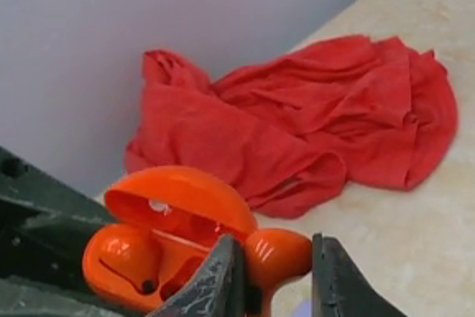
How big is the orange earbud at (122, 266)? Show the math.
Physical size ≈ 2.2 cm
Edge pixels: (121, 224), (123, 302)
Size in pixels = sqrt((123 - 121)^2 + (302 - 224)^2) = 78 px
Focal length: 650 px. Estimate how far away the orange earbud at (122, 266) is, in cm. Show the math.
Depth = focal length * physical size / size in pixels = 650 * 2.2 / 78 = 18.3 cm
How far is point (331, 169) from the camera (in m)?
0.621
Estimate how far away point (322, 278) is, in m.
0.116
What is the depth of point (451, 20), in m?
0.779
